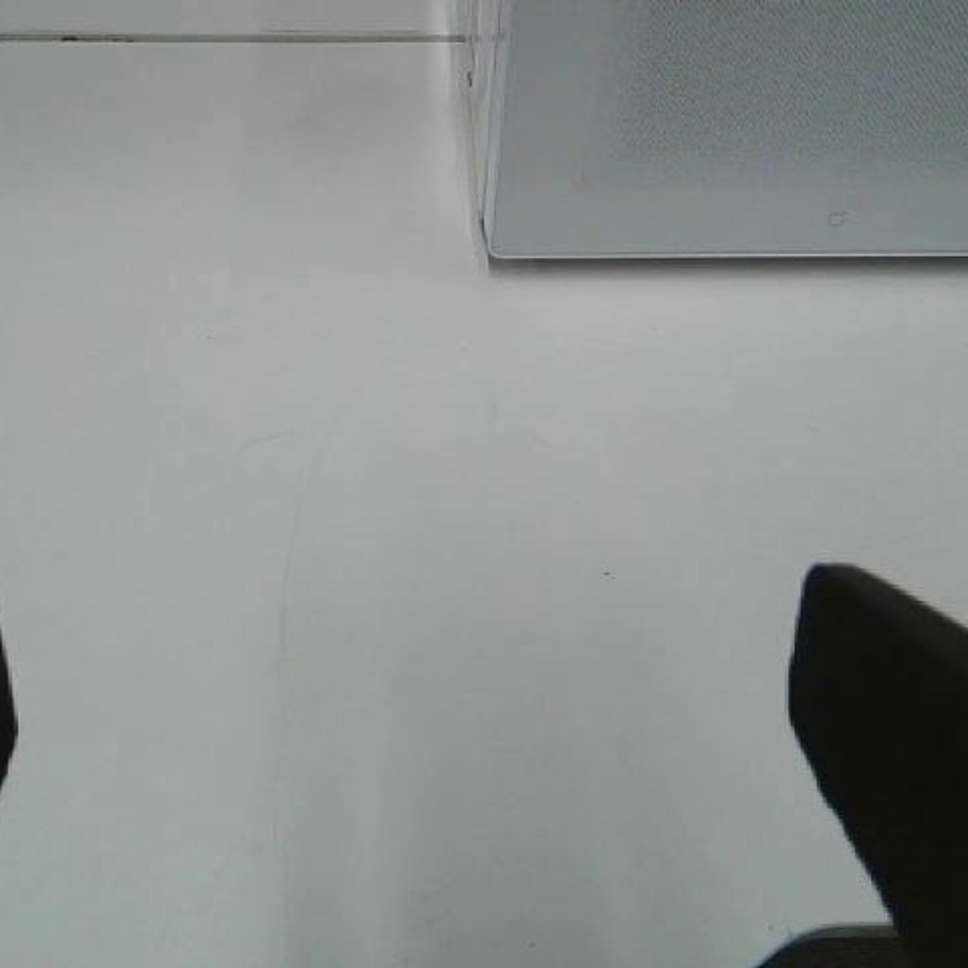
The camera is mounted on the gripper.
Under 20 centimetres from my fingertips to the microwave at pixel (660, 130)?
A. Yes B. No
B
